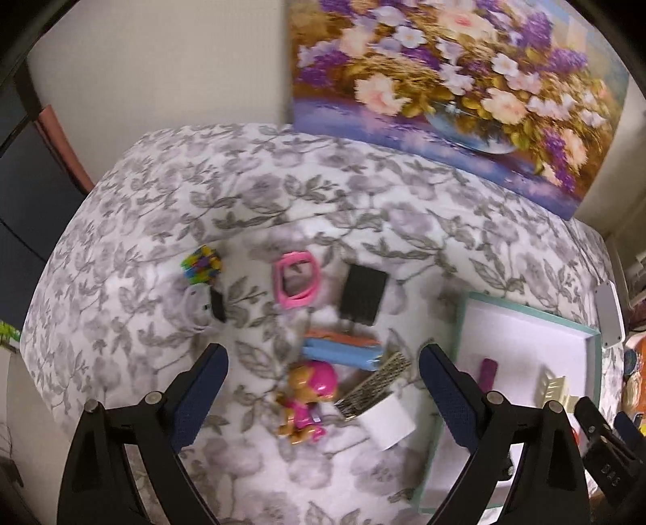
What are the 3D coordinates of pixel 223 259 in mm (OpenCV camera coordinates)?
(-122, -22, 290)

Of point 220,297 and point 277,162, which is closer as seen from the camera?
point 220,297

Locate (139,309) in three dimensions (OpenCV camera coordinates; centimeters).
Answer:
(-24.1, 4.2, 26.0)

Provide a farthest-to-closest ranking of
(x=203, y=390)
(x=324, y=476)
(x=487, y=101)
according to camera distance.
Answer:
(x=487, y=101) > (x=324, y=476) > (x=203, y=390)

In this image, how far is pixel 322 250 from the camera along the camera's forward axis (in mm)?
290

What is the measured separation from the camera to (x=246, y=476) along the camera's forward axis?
179 mm

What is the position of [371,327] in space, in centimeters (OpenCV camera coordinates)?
(5.1, 5.2, 24.8)

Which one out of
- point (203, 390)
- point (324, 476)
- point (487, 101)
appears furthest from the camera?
point (487, 101)

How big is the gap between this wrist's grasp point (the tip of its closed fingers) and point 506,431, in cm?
10.0

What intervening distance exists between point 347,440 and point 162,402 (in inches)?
7.57

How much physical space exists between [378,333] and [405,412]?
0.284ft

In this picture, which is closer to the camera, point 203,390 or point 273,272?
point 203,390

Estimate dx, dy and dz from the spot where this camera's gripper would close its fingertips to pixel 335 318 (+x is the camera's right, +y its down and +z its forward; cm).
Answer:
(1.4, 0.7, 12.4)

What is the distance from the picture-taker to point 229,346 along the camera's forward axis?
24.2 centimetres

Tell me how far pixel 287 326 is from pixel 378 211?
17.6 cm

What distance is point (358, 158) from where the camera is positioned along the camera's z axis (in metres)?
0.367

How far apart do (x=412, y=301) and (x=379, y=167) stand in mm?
221

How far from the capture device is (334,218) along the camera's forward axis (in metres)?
0.295

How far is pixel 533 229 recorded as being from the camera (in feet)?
0.982

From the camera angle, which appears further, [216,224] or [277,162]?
[277,162]

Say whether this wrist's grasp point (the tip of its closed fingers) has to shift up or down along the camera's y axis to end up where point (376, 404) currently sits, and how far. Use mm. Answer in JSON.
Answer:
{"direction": "down", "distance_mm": 75}

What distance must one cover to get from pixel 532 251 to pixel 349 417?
13.99 inches

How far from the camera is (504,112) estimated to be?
0.241 m

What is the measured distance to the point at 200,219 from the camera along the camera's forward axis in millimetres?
323

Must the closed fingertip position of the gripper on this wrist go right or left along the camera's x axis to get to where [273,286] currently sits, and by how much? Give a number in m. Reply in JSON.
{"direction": "left", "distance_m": 0.054}

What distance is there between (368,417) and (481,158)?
423 millimetres

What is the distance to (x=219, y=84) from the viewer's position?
0.393 meters
